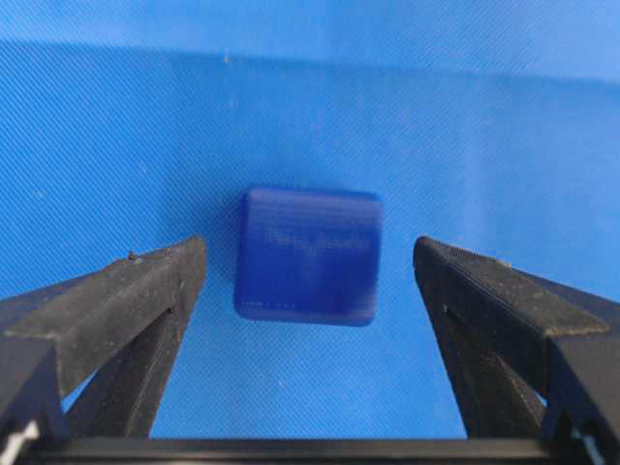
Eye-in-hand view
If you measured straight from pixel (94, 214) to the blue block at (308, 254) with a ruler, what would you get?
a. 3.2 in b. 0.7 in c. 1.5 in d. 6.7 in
a.
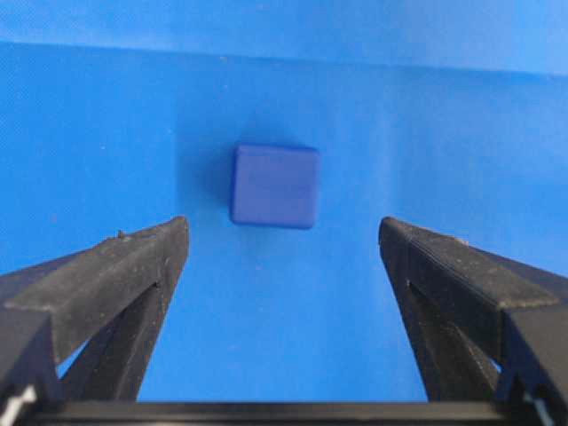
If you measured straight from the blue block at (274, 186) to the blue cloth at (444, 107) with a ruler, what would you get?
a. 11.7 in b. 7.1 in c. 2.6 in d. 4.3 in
d.
